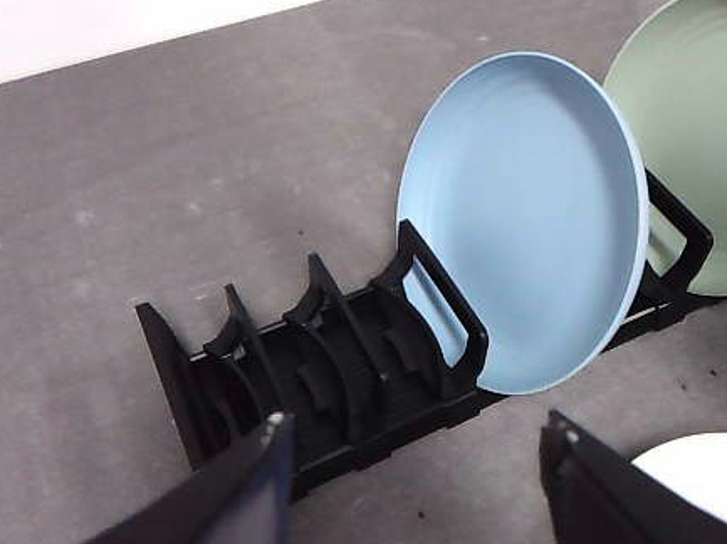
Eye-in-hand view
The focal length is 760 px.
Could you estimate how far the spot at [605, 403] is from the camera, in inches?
Roughly 19.2in from the viewpoint.

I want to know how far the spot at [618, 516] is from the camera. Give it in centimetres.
Close to 9.2cm.

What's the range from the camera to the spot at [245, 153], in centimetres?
65.7cm or so.

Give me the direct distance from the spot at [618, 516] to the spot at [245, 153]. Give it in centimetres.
~59.4cm

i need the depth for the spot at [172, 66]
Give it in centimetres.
It's 73.8cm away.

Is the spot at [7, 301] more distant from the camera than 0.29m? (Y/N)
Y

